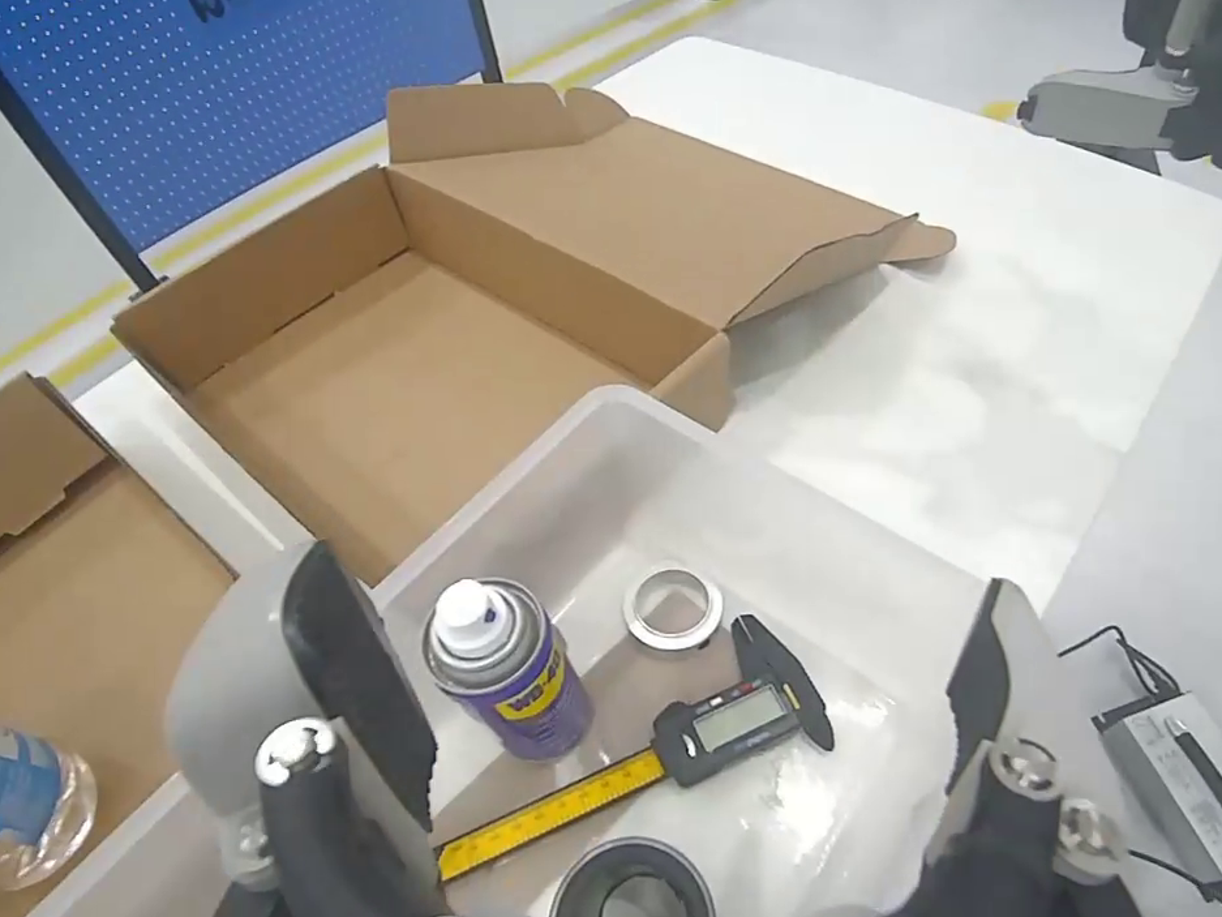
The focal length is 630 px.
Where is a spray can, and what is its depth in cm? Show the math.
Location: (509, 668)
Opposite edges: (469, 713), (552, 622)
Size in pixels = sqrt((552 - 469)^2 + (713 - 622)^2) = 123 px
Actual size: about 4.2 cm
Depth = focal length * actual size / size in pixels = 630 * 4.2 / 123 = 21.5 cm
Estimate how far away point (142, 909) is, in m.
0.19
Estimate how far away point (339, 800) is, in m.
0.08
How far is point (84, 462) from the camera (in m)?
0.38
